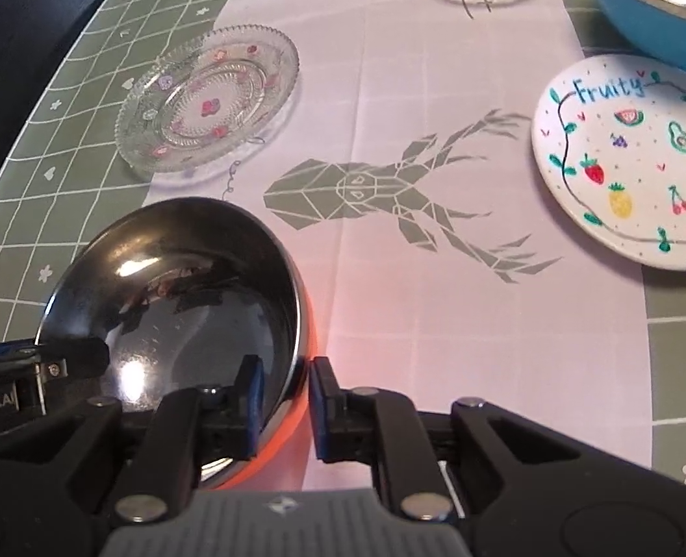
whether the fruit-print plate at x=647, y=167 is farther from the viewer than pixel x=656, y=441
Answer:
yes
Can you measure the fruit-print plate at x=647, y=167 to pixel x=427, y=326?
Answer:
approx. 15.3cm
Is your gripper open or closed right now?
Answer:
Nearly closed, gripping a rim
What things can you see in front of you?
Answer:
I can see a dark shiny bowl with an orange-red outside, a clear patterned glass plate, a white plate with painted fruit, part of a blue container, and a table covering with a geometric deer head design.
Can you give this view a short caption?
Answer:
Robot gripper at a bowl's rim
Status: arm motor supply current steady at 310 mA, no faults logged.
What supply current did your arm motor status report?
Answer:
310 mA
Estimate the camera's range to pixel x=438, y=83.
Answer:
approx. 29.4cm
